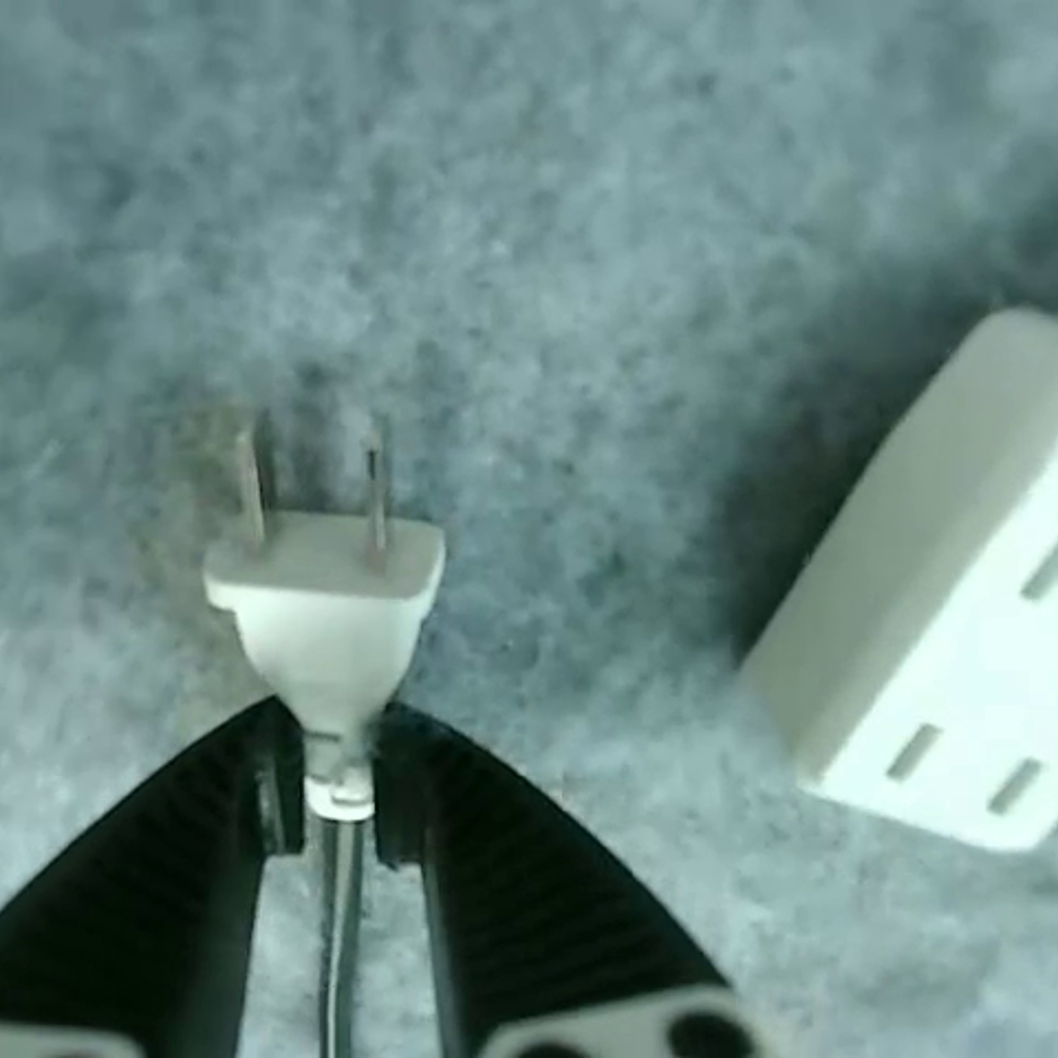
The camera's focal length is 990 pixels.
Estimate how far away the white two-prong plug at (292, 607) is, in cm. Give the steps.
Actual span ≈ 2.3 cm
Opposite edges: (205, 584), (416, 641)
Apparent span = √((416 - 205)² + (641 - 584)²) = 219 px
Distance from the camera = focal length · actual span / apparent span = 990 · 2.3 / 219 = 10.4 cm
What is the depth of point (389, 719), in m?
0.116
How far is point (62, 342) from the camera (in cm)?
10.1
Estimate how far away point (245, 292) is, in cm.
9.7
